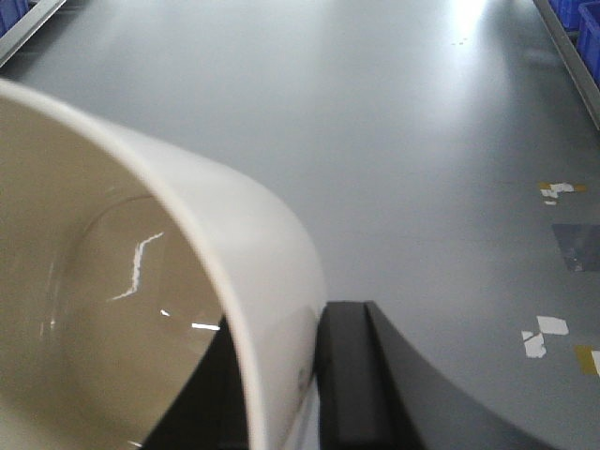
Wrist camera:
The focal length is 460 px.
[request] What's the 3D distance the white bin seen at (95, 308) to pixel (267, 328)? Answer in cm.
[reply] 10.7 cm
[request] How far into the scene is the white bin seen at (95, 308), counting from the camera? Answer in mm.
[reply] 164 mm
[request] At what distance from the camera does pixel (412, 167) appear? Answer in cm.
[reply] 160.0 cm
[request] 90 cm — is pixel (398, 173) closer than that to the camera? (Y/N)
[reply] N
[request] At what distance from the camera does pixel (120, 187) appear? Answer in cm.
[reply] 15.0 cm
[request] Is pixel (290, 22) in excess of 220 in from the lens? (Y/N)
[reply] N
